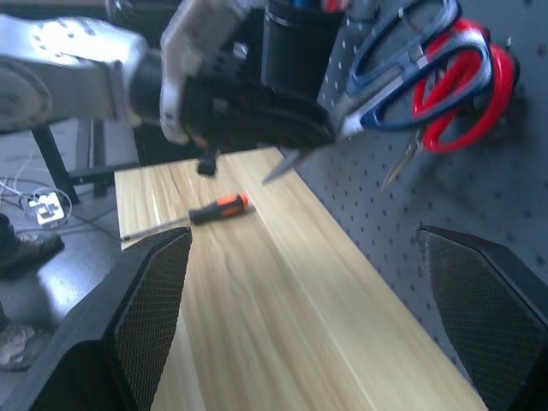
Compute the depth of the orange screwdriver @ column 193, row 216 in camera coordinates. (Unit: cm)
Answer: 45.9 cm
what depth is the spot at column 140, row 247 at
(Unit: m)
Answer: 0.083 m
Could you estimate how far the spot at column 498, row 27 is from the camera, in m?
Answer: 0.218 m
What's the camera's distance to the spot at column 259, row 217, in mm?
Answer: 487 mm
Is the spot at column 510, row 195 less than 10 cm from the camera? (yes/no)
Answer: no
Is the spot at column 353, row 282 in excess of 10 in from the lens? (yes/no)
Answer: yes
